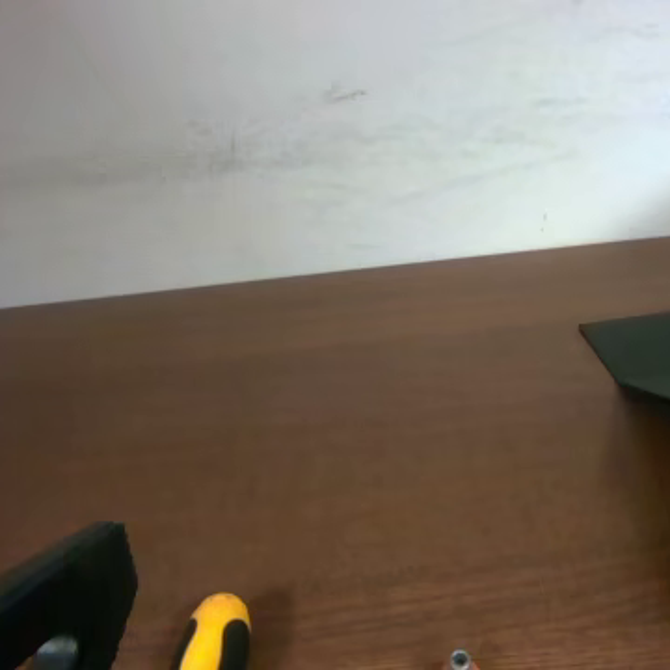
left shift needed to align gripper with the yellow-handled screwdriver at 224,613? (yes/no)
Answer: yes
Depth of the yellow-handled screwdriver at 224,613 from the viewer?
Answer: ~252mm
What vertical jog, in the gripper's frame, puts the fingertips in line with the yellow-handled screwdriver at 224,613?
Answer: 143mm down
